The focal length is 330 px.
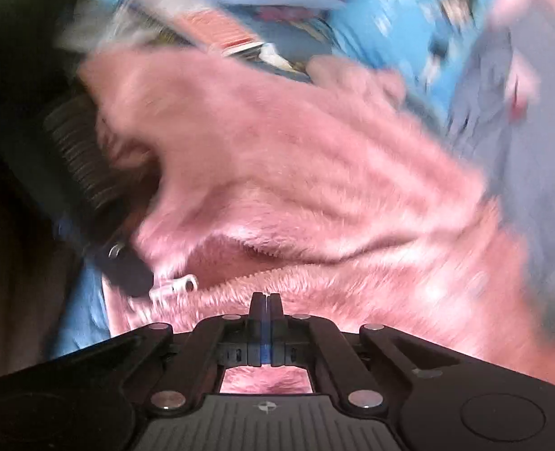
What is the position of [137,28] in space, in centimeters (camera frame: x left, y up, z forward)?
(15.8, 22.5, 31.1)

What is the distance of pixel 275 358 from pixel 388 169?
0.846 ft

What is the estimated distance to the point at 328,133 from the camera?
28.4cm

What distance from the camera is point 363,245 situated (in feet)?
0.83

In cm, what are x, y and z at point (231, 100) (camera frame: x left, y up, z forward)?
(3.4, 9.4, 24.1)

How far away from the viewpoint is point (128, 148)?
0.524 ft

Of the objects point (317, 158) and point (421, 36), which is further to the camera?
point (421, 36)

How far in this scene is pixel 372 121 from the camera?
14.69 inches

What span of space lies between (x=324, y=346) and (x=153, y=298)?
105mm

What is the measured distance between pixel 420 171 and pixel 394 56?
0.33m

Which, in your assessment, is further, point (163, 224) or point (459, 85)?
point (459, 85)

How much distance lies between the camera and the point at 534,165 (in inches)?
20.61

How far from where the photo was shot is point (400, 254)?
265 millimetres

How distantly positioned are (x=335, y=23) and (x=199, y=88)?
0.51 meters

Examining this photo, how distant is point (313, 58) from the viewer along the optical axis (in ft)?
1.81

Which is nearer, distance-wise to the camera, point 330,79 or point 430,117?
point 330,79

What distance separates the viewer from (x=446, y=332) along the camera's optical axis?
0.26m

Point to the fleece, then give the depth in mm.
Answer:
[312,179], 260 mm
